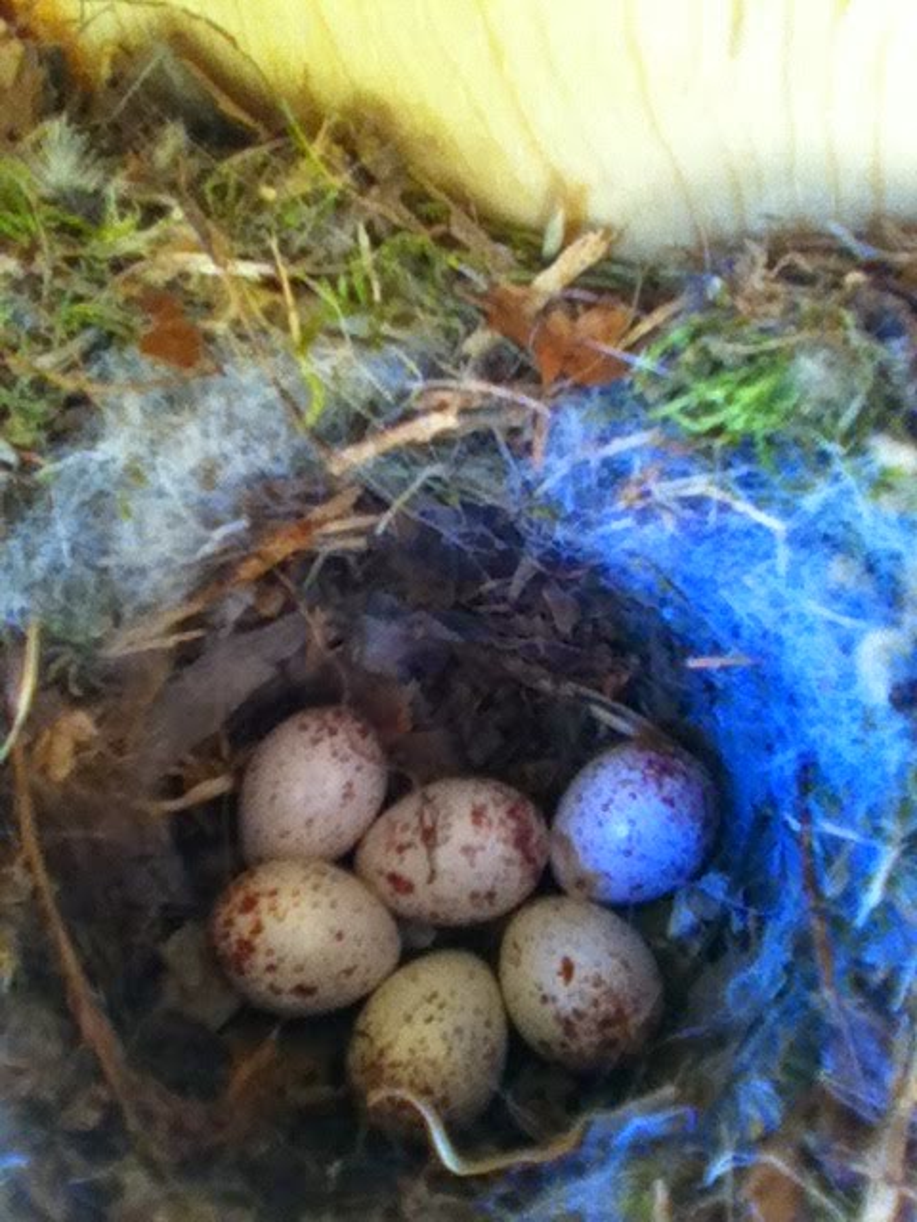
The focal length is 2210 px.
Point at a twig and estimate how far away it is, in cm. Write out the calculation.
Position in the image: (69, 957)
Endpoints: (12, 751), (134, 1133)
Span in the image = sqrt((134 - 12)^2 + (1133 - 751)^2) = 401 px
Actual span ≈ 3.6 cm
Distance = focal length * actual span / span in the image = 2210 * 3.6 / 401 = 19.8 cm
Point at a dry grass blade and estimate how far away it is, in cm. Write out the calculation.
Position in the image: (490, 1159)
Endpoints: (367, 1106), (572, 1152)
Span in the image = sqrt((572 - 367)^2 + (1152 - 1106)^2) = 210 px
Actual span ≈ 1.8 cm
Distance = focal length * actual span / span in the image = 2210 * 1.8 / 210 = 18.9 cm
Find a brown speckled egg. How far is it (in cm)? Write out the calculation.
Position in the image: (455, 852)
Endpoints: (358, 869), (547, 835)
Span in the image = sqrt((547 - 358)^2 + (869 - 835)^2) = 192 px
Actual span ≈ 1.9 cm
Distance = focal length * actual span / span in the image = 2210 * 1.9 / 192 = 21.9 cm
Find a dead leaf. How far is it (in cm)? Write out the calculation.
Position in the image: (562, 335)
Endpoints: (484, 304), (627, 365)
Span in the image = sqrt((627 - 484)^2 + (365 - 304)^2) = 155 px
Actual span ≈ 1.4 cm
Distance = focal length * actual span / span in the image = 2210 * 1.4 / 155 = 20.0 cm
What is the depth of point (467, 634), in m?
0.227
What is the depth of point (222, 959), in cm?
21.1
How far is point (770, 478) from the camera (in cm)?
20.0
